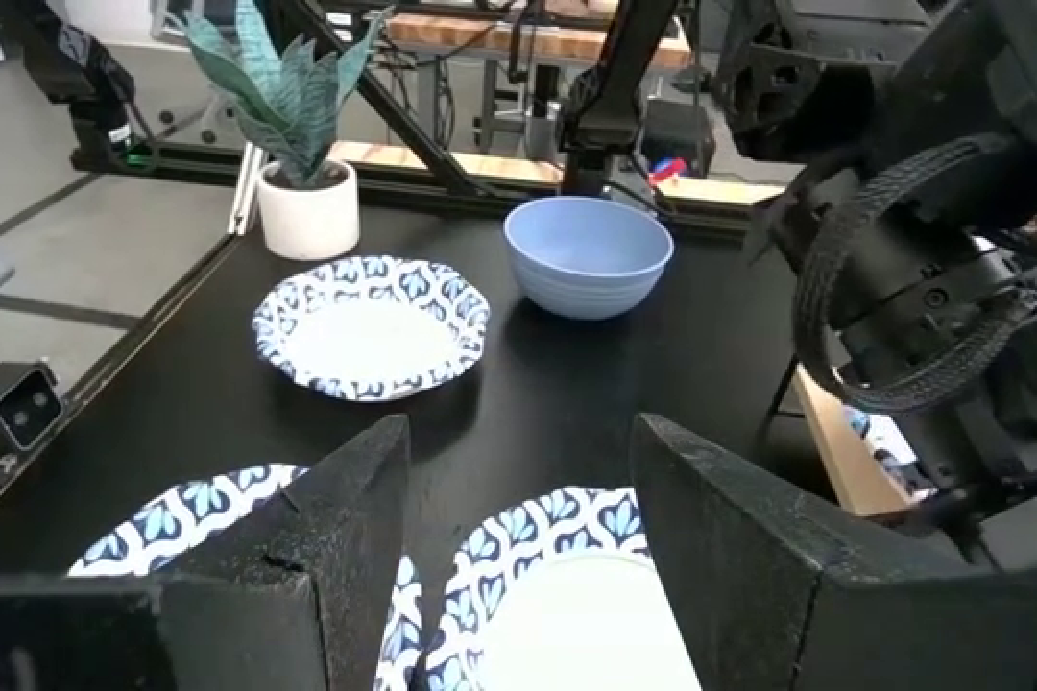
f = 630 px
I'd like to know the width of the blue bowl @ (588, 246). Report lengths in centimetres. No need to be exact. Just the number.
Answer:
14
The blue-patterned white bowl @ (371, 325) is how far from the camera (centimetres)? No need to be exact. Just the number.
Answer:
55
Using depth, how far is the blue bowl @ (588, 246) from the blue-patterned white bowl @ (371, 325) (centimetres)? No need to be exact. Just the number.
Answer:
23
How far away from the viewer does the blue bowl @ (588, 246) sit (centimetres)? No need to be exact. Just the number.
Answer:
62
